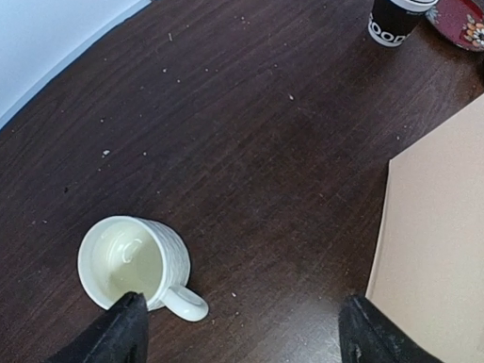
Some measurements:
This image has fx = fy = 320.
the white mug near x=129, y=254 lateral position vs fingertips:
left 128 mm
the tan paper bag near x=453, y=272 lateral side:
right
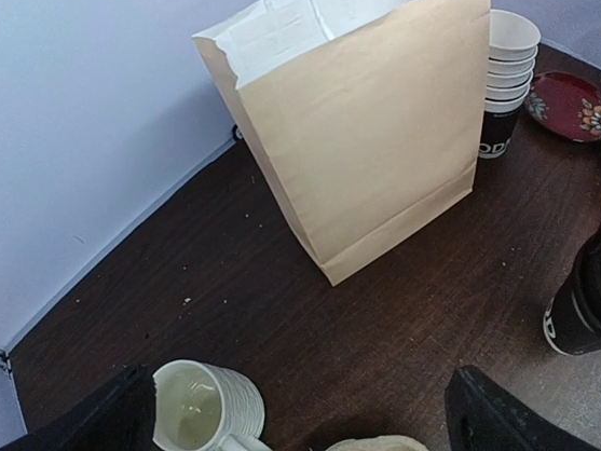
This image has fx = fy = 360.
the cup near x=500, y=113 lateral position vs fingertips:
right 223 mm
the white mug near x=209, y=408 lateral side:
left
